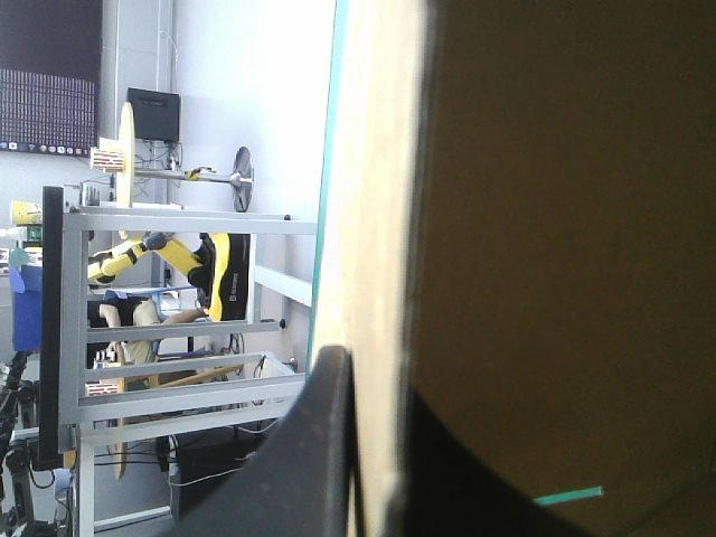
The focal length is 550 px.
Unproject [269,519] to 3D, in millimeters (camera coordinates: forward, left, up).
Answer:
(61, 9, -31)

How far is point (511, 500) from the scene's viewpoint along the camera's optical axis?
0.065 metres

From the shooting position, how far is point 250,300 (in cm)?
179.7

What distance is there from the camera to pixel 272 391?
129.9cm

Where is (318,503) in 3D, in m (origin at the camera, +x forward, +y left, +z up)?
(0.064, 0.004, -0.030)

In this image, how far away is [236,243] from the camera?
1.865m

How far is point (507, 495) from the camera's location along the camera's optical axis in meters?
0.066

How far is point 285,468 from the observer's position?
7.3cm

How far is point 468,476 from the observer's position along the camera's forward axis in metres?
0.070

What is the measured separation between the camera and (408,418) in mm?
86

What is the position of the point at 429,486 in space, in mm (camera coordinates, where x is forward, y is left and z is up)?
(68, -9, -30)

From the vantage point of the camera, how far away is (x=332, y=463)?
0.074 m
